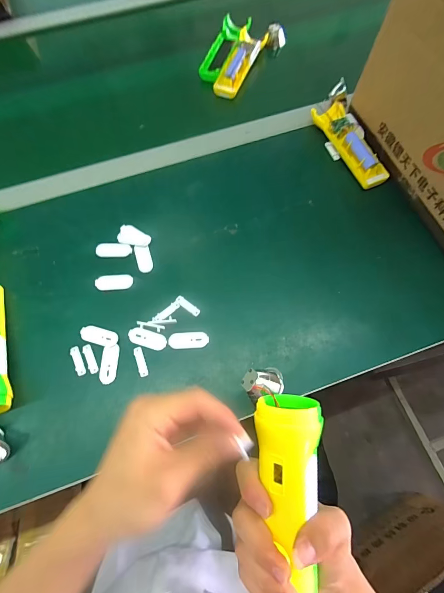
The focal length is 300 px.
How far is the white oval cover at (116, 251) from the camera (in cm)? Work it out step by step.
Edge pixels: (95, 250), (132, 250)
Physical size ≈ 5.2 cm
Size in the image = 132 − 95 = 37 px
Distance = focal length × physical size / size in the image = 300 × 5.2 / 37 = 42.2 cm
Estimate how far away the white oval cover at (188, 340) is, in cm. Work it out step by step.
Edge pixels: (168, 341), (209, 339)
Physical size ≈ 5.3 cm
Size in the image = √((209 − 168)² + (341 − 339)²) = 41 px
Distance = focal length × physical size / size in the image = 300 × 5.3 / 41 = 38.8 cm
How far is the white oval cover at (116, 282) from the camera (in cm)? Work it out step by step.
Edge pixels: (94, 284), (133, 281)
Physical size ≈ 5.3 cm
Size in the image = √((133 − 94)² + (284 − 281)²) = 39 px
Distance = focal length × physical size / size in the image = 300 × 5.3 / 39 = 40.8 cm
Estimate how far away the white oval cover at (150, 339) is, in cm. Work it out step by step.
Edge pixels: (128, 332), (166, 344)
Physical size ≈ 5.1 cm
Size in the image = √((166 − 128)² + (344 − 332)²) = 40 px
Distance = focal length × physical size / size in the image = 300 × 5.1 / 40 = 38.2 cm
